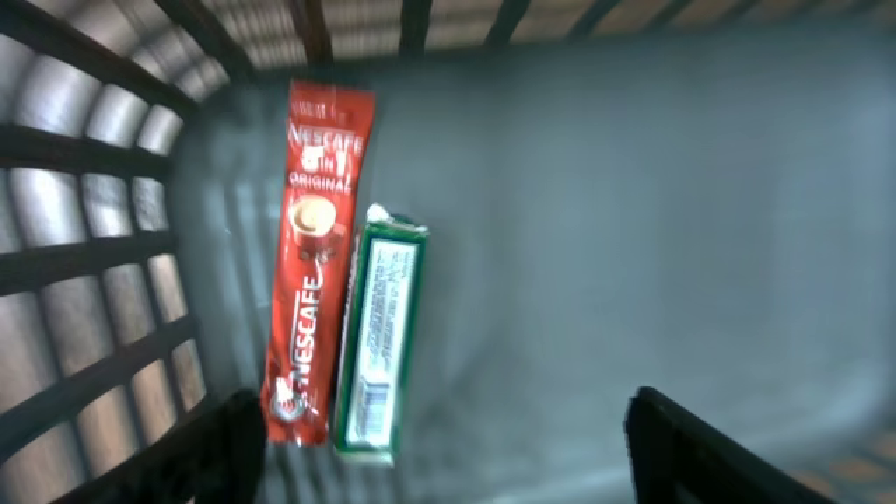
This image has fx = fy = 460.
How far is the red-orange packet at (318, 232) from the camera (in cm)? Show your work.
Actual size ≈ 16.2 cm
Endpoints: (298, 444), (333, 87)
Size in pixels = √((333 − 298)² + (444 − 87)²) = 359 px
Depth = focal length × actual size / size in pixels = 460 × 16.2 / 359 = 20.8 cm
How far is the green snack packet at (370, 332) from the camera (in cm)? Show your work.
Actual size ≈ 2.8 cm
Endpoints: (343, 329), (411, 338)
Size in pixels = √((411 − 343)² + (338 − 329)²) = 69 px
Depth = focal length × actual size / size in pixels = 460 × 2.8 / 69 = 18.7 cm
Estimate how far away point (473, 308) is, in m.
0.221
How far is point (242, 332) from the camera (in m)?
0.203
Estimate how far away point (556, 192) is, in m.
0.222
